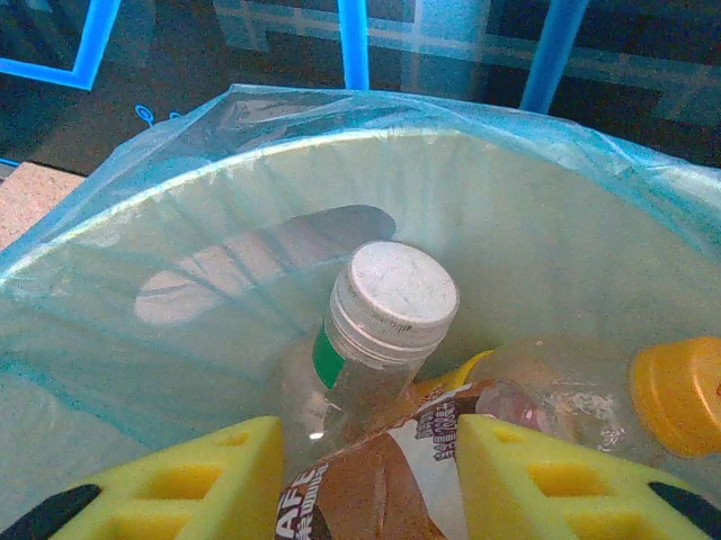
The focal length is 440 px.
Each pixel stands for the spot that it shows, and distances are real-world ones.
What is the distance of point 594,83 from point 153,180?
24.0cm

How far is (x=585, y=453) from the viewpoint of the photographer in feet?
0.234

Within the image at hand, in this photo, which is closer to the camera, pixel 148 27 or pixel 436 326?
pixel 436 326

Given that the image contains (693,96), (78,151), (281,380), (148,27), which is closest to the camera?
(281,380)

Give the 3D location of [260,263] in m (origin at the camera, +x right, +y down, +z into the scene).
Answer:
(-0.035, -0.004, 0.152)

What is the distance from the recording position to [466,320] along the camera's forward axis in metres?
0.169

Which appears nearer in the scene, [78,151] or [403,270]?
[403,270]

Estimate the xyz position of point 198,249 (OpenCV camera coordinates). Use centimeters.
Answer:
(-5.0, -0.8, 13.4)

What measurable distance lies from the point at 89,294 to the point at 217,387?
0.064 meters

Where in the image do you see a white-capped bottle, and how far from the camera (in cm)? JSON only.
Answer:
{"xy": [389, 298], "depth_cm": 13.7}

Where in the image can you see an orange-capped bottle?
(676, 394)

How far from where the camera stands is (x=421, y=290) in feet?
0.469

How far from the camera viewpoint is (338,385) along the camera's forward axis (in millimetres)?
158

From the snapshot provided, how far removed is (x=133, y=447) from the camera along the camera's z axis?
145 millimetres

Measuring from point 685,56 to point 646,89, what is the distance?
0.022m

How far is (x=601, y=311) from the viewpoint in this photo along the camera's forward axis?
5.50 inches

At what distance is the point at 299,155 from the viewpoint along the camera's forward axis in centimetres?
12.7

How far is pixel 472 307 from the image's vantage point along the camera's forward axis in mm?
165

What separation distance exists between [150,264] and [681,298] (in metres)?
0.151
